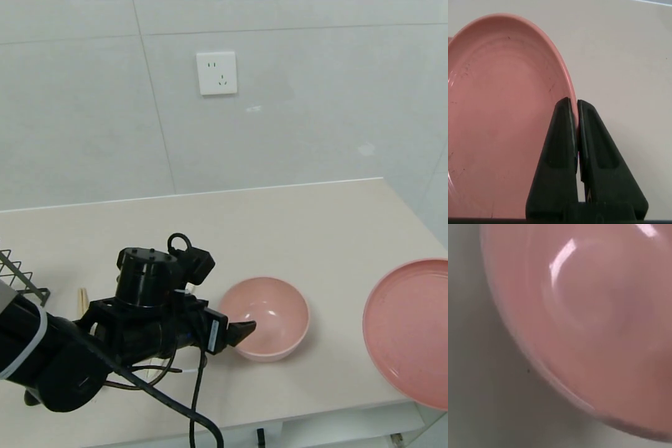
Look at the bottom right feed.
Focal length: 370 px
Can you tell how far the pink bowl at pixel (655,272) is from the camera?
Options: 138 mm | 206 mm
206 mm
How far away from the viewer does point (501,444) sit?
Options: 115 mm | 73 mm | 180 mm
180 mm
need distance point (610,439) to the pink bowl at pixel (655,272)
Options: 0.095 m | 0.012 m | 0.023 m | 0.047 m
0.095 m
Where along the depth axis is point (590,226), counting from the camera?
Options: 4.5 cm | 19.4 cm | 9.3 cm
19.4 cm
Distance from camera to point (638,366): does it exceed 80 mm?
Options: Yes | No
Yes
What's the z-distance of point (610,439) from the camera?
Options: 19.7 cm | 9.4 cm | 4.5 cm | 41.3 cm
19.7 cm
